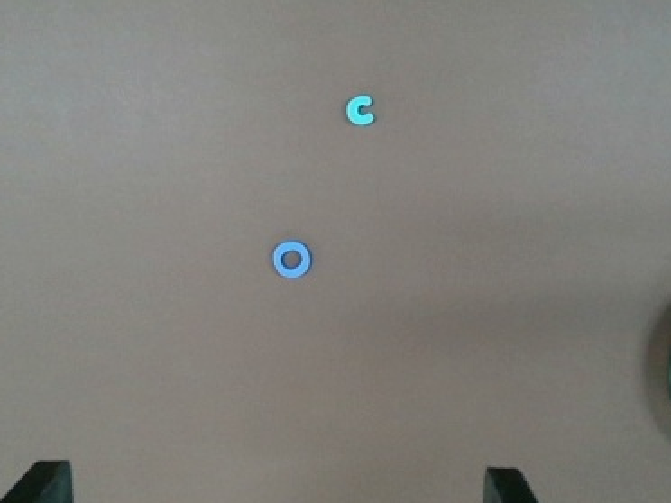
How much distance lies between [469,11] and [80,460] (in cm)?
53.5

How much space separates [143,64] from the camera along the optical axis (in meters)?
0.59

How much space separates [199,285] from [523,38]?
0.36 m

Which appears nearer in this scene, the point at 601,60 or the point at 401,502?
the point at 601,60

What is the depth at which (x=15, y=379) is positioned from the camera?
629 millimetres

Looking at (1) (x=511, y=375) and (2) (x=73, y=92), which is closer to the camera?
(2) (x=73, y=92)

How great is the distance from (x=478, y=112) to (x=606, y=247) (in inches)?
6.73

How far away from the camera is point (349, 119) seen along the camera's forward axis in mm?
609

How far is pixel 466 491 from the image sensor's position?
26.25 inches

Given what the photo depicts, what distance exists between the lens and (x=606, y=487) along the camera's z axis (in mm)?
673

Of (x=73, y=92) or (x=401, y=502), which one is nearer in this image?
(x=73, y=92)

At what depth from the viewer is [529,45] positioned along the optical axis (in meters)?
0.61

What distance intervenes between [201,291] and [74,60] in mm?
227

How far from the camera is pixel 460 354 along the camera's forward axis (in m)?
0.65

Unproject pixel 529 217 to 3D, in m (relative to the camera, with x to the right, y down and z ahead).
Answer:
(0.174, -0.031, 0.630)

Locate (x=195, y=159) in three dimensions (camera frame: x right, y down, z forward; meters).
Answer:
(-0.122, -0.081, 0.608)

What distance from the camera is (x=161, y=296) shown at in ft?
2.05

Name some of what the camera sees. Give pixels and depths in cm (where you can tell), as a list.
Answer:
- blue ring letter (291,260)
- cyan letter (361,114): 60.6 cm
